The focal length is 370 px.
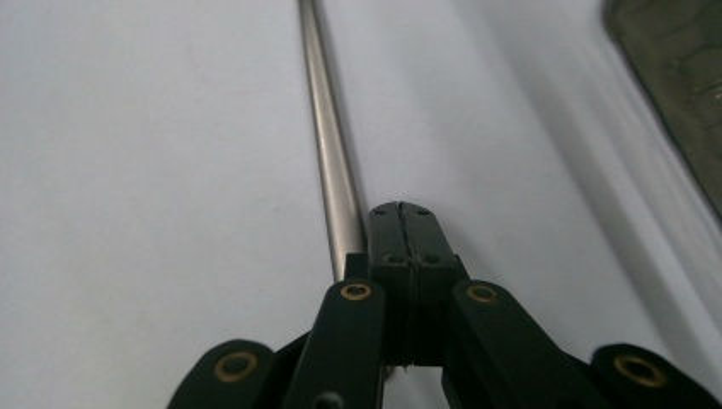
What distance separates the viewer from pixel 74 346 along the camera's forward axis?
109mm

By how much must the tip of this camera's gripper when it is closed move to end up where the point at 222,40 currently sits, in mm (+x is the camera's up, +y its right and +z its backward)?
(58, -52, -2)

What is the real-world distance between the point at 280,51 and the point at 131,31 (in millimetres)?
48

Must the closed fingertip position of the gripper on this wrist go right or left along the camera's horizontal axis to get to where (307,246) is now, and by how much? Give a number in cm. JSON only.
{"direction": "left", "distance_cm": 2.4}

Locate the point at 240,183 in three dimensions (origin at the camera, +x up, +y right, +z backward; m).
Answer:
(0.006, -0.036, -0.111)

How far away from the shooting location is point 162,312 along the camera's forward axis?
0.357 feet

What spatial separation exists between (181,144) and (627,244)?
135 millimetres

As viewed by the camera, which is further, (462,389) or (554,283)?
(554,283)

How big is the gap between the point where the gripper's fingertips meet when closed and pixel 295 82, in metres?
0.052

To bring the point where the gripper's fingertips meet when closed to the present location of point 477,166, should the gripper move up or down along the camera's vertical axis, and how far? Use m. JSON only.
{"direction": "up", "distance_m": 0.018}

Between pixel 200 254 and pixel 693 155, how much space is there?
5.66 inches

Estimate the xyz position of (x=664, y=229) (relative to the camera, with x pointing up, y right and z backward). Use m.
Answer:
(-0.007, 0.088, -0.106)

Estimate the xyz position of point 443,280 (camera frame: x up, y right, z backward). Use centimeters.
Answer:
(-1.5, 1.6, -7.2)

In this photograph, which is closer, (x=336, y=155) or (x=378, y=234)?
(x=378, y=234)

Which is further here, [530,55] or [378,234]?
[530,55]

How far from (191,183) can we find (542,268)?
4.19 inches

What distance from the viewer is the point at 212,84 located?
0.374ft

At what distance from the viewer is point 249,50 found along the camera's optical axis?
11.4 centimetres

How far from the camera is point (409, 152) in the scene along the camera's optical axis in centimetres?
11.0

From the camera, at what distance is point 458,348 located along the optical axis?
67 mm

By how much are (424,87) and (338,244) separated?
0.053 metres

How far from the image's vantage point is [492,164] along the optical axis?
10.8 cm

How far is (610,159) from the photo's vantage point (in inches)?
4.25

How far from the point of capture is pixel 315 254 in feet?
0.357

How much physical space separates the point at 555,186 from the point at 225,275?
10.0 cm
